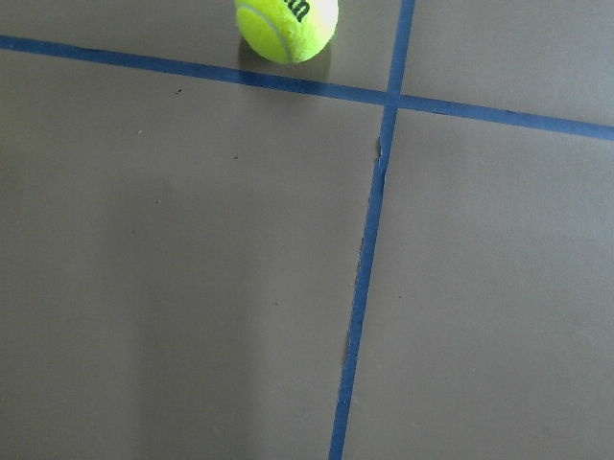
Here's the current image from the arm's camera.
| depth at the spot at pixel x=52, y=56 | 333 millimetres |
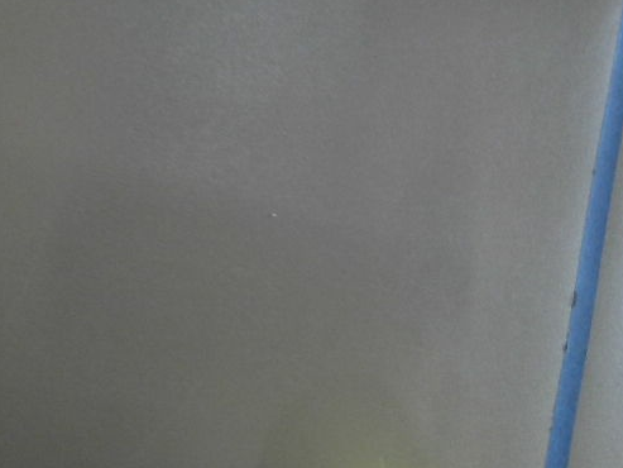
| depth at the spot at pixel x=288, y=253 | 227 millimetres |
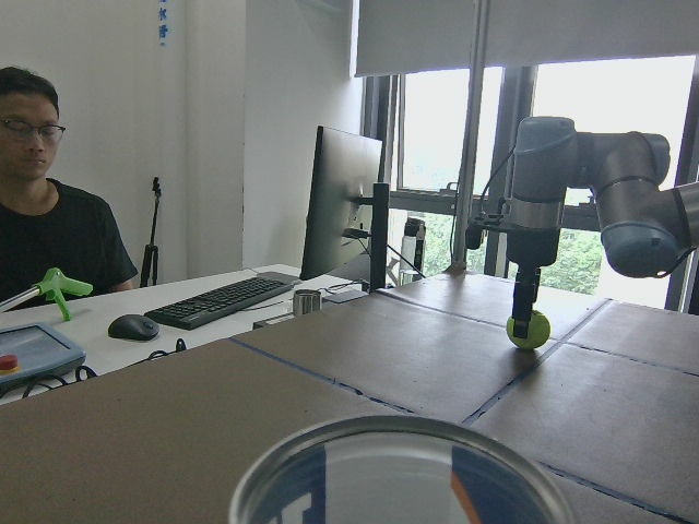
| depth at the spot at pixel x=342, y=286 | 1559 millimetres |
